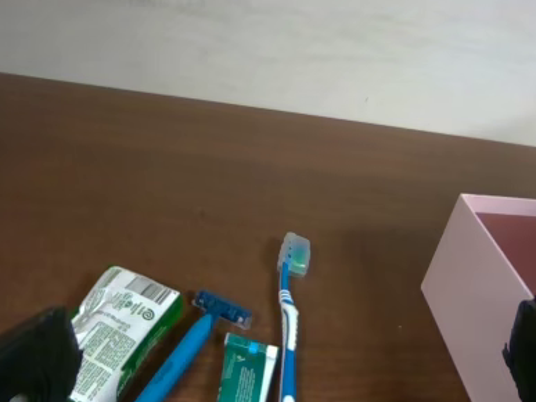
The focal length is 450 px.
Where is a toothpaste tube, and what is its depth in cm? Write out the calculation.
Position in the image: (251, 356)
Endpoints: (223, 374), (269, 381)
Size in pixels = √((269 - 223)² + (381 - 374)²) = 47 px
Real size ≈ 2.7 cm
Distance from the camera = focal length · real size / size in pixels = 450 · 2.7 / 47 = 25.9 cm
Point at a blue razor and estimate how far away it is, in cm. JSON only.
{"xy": [220, 308], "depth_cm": 29.9}
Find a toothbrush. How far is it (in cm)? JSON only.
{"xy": [294, 255], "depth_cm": 35.3}
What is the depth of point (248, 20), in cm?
56.8
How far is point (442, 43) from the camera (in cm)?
58.9
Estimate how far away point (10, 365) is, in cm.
7.3
